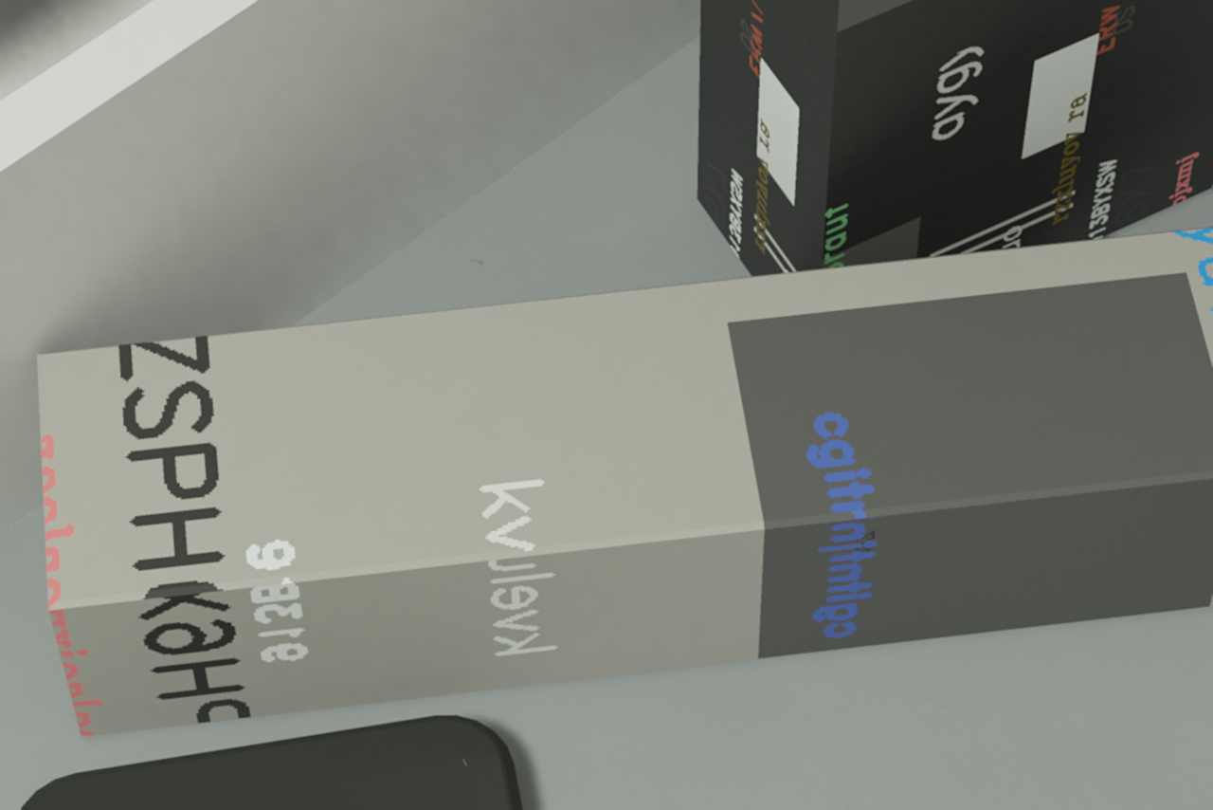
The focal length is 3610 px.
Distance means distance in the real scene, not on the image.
Report the point-to-point distance between pixel (1103, 34) and pixel (675, 762).
12.3 centimetres or so.
Please determine how far apart pixel (211, 127) and pixel (1181, 745) are.
Looks like 16.5 centimetres.
Work out how far pixel (256, 198) is from pixel (331, 59).
It's about 2.5 centimetres.
i need the depth for pixel (675, 762)
Somewhere near 51.7 centimetres.
